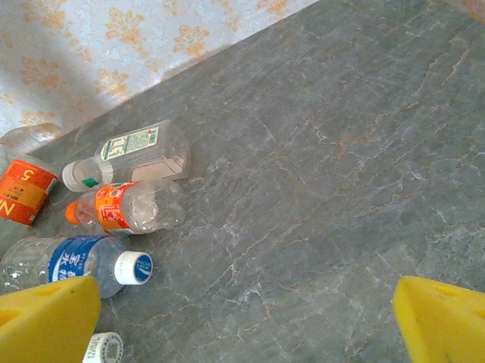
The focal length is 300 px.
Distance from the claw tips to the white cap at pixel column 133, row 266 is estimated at 0.209m.
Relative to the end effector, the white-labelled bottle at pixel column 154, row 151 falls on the left.
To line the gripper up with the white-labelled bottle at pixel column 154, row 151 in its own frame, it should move 0.100m to the left and 0.042m down.
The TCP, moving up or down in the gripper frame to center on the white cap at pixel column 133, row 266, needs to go 0.118m down.
